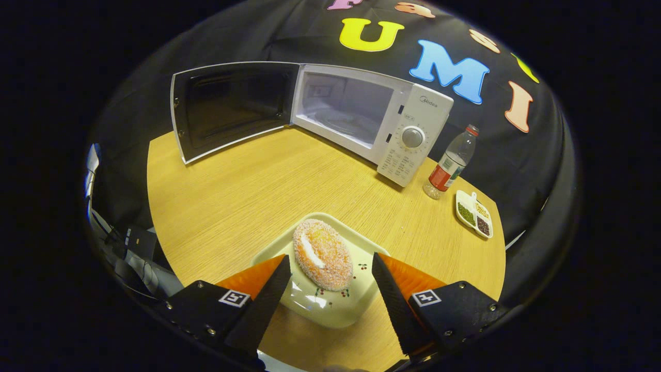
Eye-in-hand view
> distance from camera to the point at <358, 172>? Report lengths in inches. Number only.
15.0
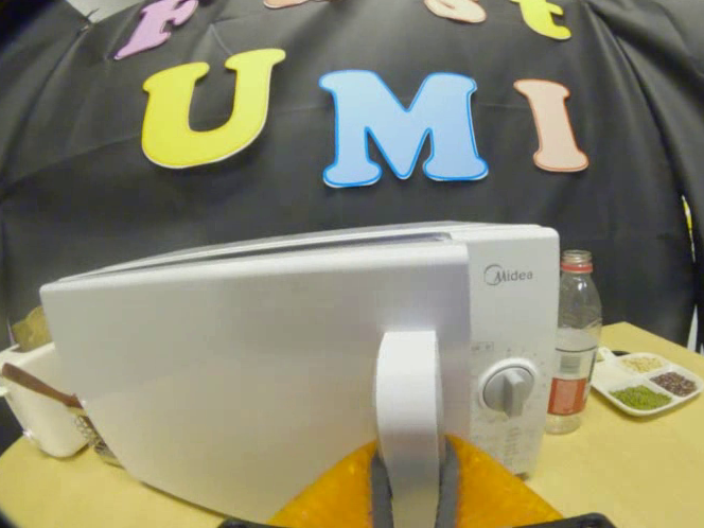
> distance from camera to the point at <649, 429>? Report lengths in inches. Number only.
9.5
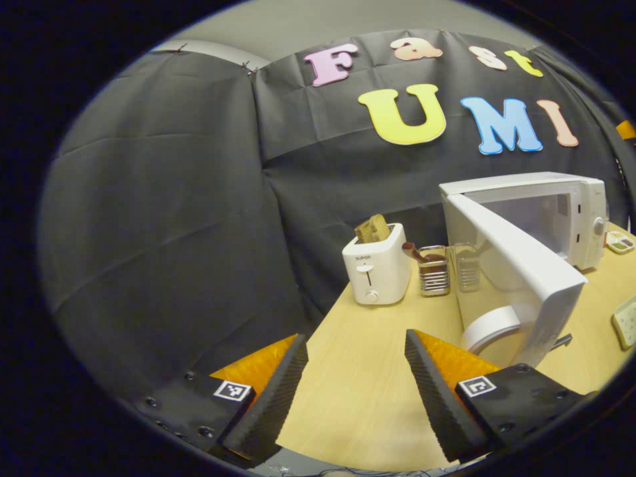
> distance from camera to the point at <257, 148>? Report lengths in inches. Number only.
32.7
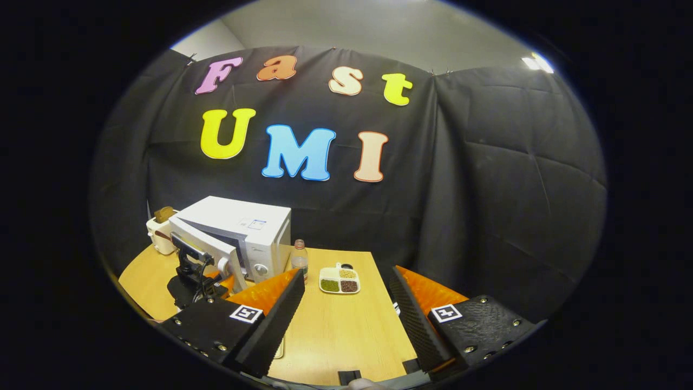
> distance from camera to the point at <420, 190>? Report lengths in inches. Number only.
38.9
